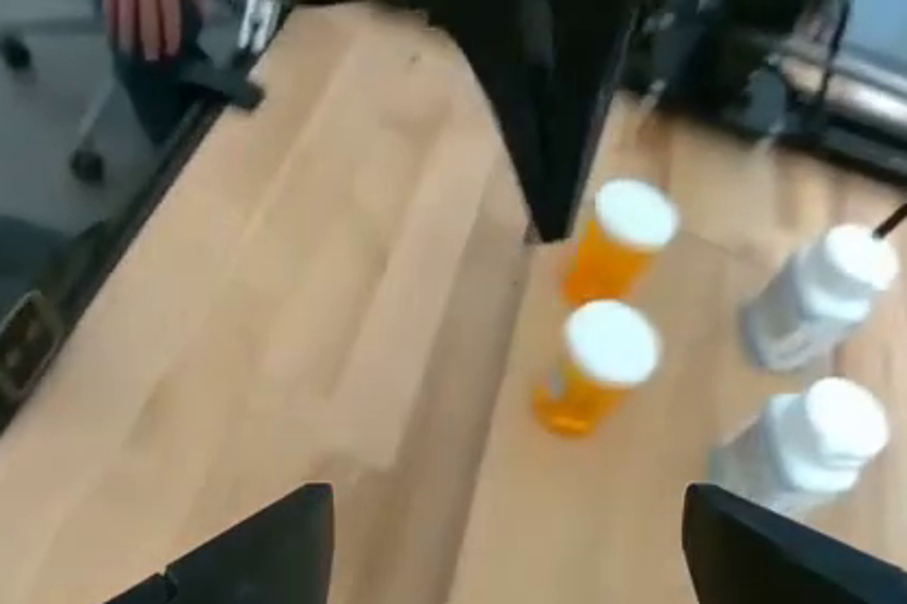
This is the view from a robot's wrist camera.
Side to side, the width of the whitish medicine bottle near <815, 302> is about 5 cm.
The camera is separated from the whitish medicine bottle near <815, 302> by 38 cm.
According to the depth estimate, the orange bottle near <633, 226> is 37 cm from the camera.
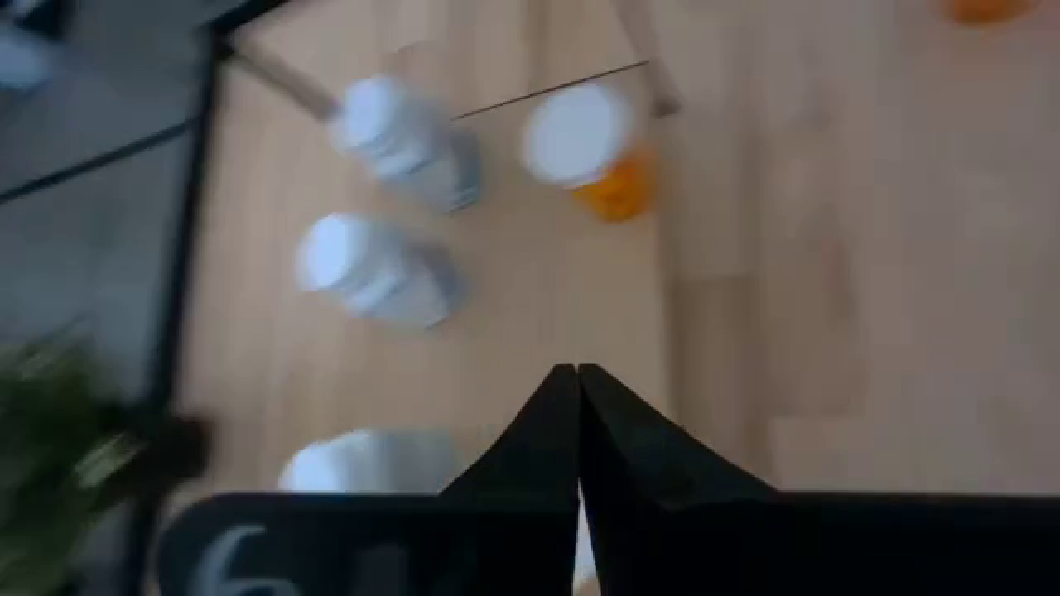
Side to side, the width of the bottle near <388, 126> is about 5 cm.
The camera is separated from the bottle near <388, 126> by 27 cm.
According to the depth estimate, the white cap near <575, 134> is 24 cm from the camera.
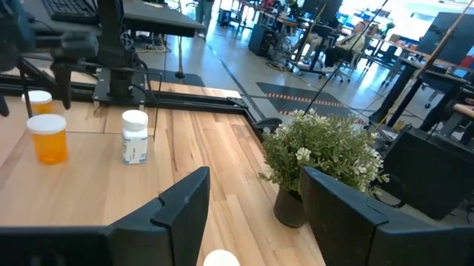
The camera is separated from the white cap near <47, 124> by 34 cm.
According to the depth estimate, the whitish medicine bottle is 39 cm from the camera.
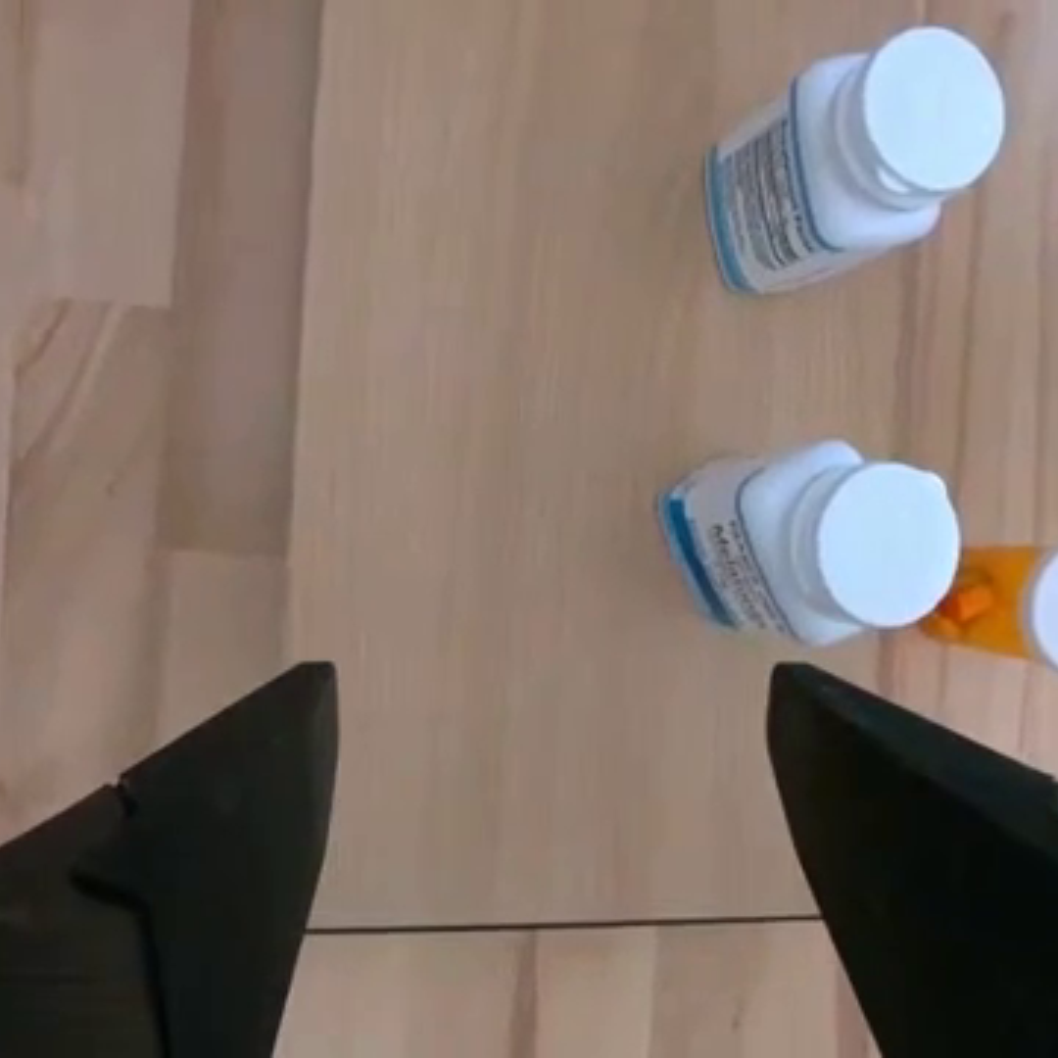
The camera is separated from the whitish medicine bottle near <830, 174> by 24 cm.
